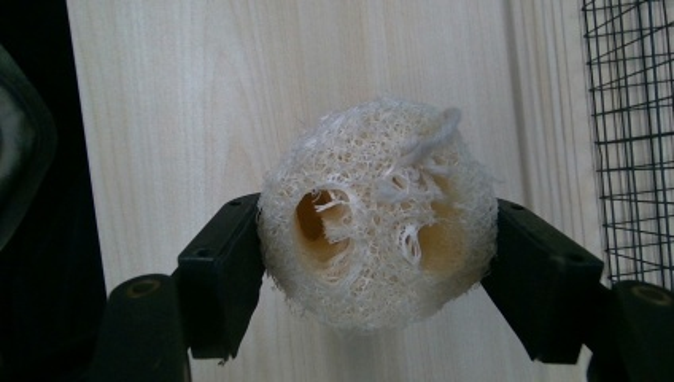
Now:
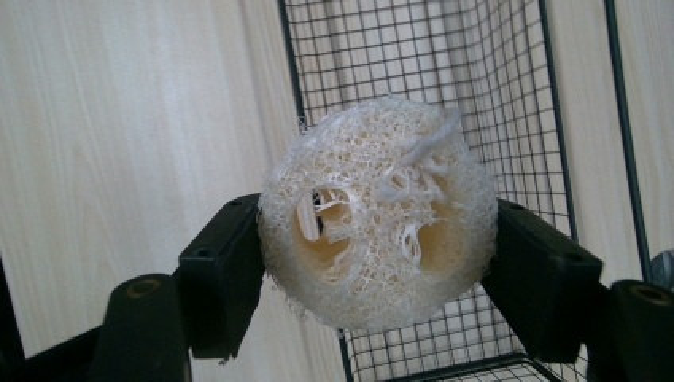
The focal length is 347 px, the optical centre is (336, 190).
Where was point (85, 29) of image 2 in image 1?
out of view
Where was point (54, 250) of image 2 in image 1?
[164, 123]
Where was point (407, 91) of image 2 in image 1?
out of view
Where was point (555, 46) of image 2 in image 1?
out of view
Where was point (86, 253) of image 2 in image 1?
[212, 132]
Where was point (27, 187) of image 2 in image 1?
[134, 18]
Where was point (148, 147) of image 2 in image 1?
out of view
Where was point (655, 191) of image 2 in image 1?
out of view
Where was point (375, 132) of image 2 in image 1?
moved
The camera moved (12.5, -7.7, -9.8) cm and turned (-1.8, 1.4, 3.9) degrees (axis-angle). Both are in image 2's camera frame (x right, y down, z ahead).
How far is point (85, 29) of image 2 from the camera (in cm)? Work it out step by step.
In image 1: out of view, so can't triangulate
Depth ≈ 25.3 cm
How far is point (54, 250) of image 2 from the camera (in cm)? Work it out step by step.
In image 1: (164, 123)
Lens distortion: small
With the camera's turn undone = (164, 123) rotated by (1.8, -1.4, -3.9) degrees = (148, 123)
Disparity in y = 123 − 250 = -127 px
Pixels from centre = 123 − 190 = -67 px
Depth = (focal length × move down − pixels from centre × move ahead) ÷ disparity = (347 × (-7.7) − (-67) × (-9.8)) ÷ (-127) = (-2671.9 − 656.6) ÷ (-127) = -3328.5 ÷ (-127) = 26.2 cm
